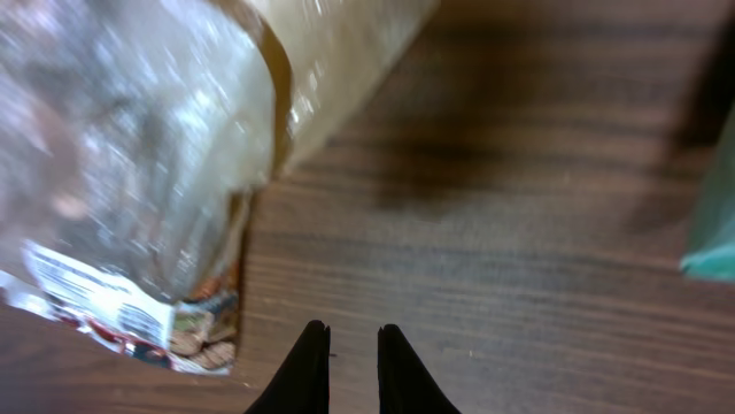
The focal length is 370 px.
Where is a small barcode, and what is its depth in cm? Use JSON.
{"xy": [141, 326], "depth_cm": 12.8}
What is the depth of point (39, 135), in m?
0.104
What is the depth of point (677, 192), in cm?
9.4
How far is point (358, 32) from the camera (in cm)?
9.6
